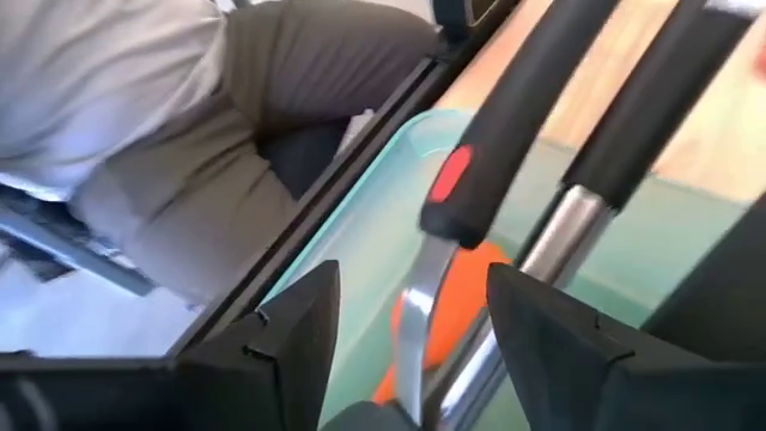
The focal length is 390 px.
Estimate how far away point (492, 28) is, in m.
0.264
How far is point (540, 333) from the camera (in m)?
0.079
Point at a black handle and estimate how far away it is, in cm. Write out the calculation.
Pixel: (469, 189)
Edges: (489, 98), (540, 127)
Span in pixels = sqrt((540 - 489)^2 + (127 - 98)^2) = 59 px
Actual span ≈ 1.6 cm
Depth = focal length * actual span / span in pixels = 390 * 1.6 / 59 = 10.6 cm
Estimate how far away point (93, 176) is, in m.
0.511
